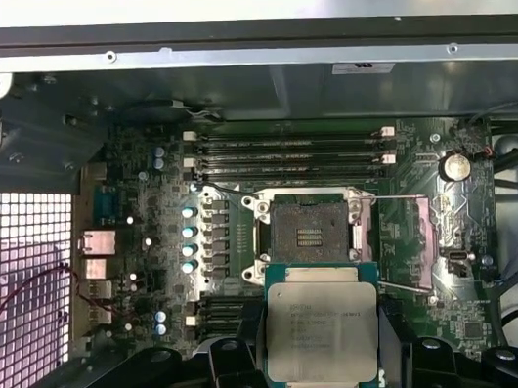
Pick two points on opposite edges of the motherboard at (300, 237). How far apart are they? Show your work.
Physical span: about 29.8 cm
Endpoints: (85, 236), (495, 238)
Span in pixels = sqrt((495 - 85)^2 + (238 - 236)^2) = 410 px
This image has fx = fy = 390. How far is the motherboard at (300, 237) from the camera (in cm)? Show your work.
Depth = focal length * physical span / span in pixels = 390 * 29.8 / 410 = 28.3 cm
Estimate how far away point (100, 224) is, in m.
0.291
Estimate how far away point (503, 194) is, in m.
0.311
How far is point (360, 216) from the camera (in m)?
0.292
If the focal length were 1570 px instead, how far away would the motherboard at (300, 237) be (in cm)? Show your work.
Depth = focal length * physical span / span in pixels = 1570 * 29.8 / 410 = 114.1 cm
